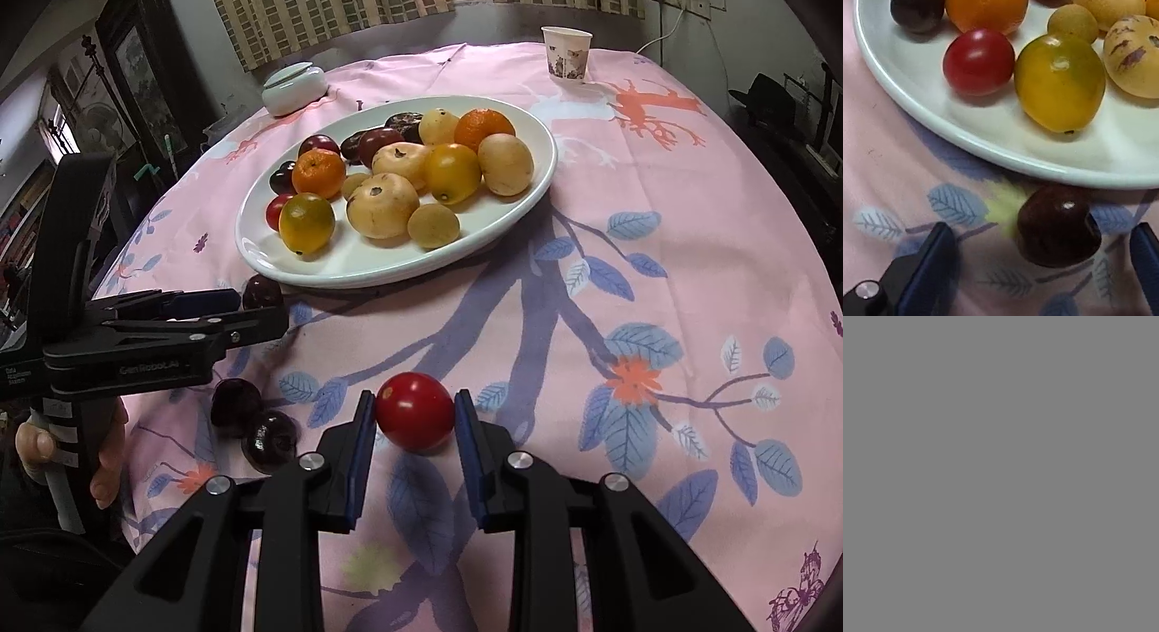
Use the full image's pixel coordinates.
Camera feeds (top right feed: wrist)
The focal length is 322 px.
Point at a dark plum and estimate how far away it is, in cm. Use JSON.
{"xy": [1058, 226], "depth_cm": 10.6}
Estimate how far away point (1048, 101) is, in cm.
12.3
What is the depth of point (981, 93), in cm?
13.3
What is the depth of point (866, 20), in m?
0.13
